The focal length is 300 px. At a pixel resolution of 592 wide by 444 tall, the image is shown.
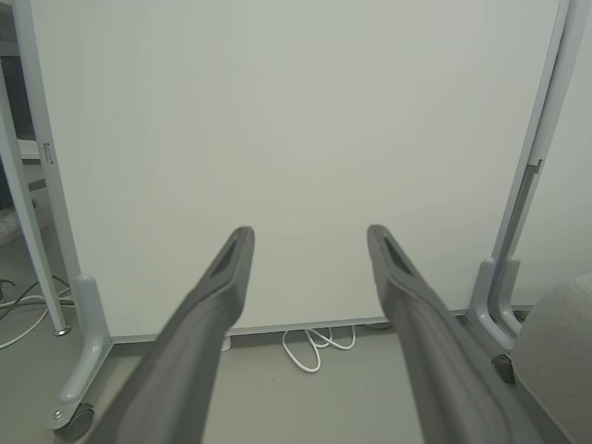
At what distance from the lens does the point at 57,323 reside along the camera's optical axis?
33.23 inches

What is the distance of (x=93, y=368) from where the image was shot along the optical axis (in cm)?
65.3

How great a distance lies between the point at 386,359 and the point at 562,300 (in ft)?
1.372

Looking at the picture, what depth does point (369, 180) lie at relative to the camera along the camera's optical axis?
644 mm

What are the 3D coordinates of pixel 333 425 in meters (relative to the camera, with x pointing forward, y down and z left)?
(0.611, 0.411, -0.077)

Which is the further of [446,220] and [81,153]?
[446,220]

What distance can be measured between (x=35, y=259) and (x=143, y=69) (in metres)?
0.572

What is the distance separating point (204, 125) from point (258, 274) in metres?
0.338

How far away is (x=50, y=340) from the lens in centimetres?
82.0

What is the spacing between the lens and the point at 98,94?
53.3 centimetres

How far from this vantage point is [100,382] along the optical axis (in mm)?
702

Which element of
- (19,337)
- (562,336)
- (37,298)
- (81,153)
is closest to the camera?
(562,336)

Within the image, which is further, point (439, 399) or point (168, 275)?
point (168, 275)

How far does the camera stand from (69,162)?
0.571 meters

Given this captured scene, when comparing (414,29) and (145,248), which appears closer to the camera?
(414,29)

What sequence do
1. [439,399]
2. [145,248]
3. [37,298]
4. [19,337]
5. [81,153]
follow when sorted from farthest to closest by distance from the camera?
1. [37,298]
2. [19,337]
3. [145,248]
4. [81,153]
5. [439,399]

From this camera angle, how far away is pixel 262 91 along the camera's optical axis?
21.88 inches

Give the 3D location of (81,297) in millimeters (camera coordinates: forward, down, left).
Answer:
(666, 159, 452)

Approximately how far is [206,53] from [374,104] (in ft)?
1.056

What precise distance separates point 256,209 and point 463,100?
491 millimetres

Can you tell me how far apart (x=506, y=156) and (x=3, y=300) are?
1.446m

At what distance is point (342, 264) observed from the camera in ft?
2.355

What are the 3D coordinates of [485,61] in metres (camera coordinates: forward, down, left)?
(0.570, -0.328, -0.387)
